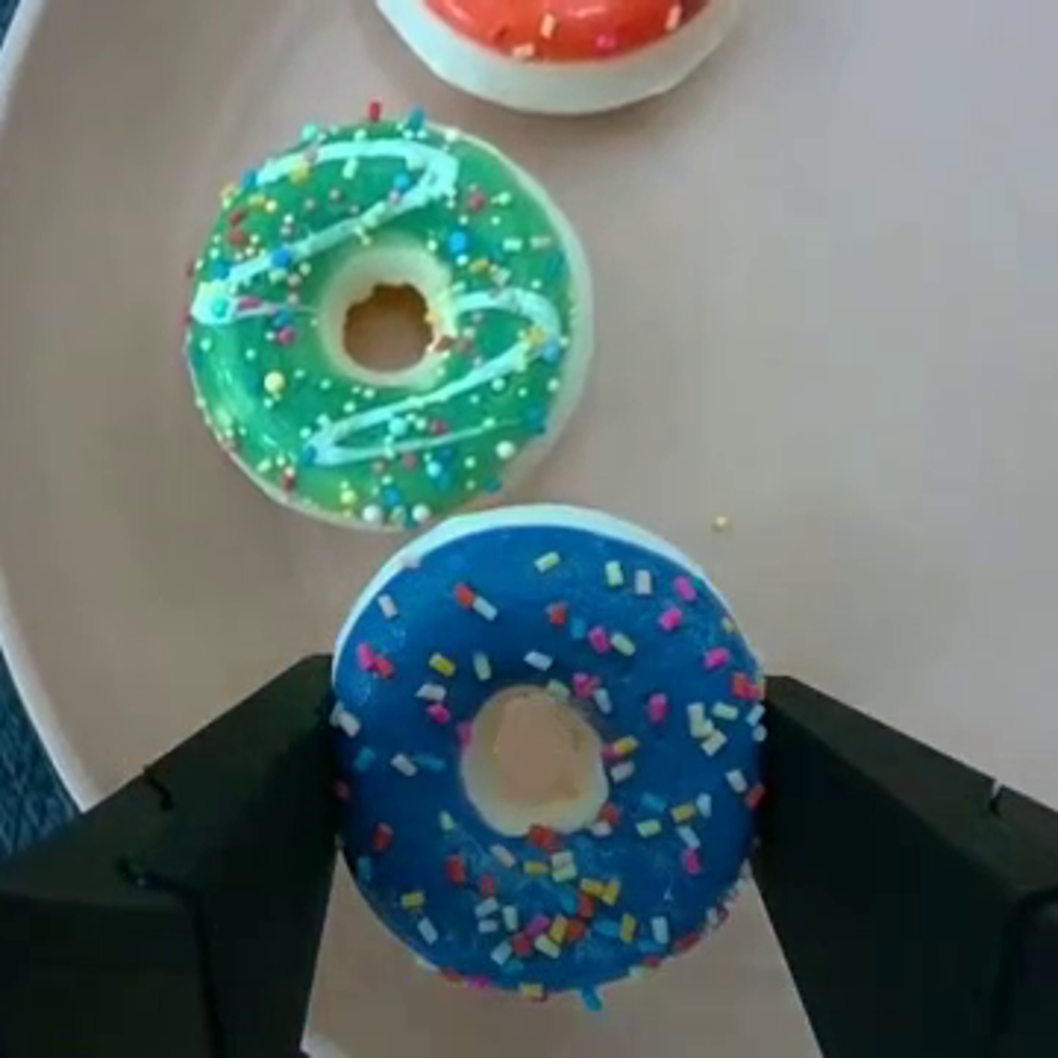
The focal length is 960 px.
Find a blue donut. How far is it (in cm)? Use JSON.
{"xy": [539, 753], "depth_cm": 9.1}
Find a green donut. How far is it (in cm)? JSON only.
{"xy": [389, 312], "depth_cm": 11.5}
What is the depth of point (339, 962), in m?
0.109
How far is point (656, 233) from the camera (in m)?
0.126
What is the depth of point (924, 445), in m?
0.125
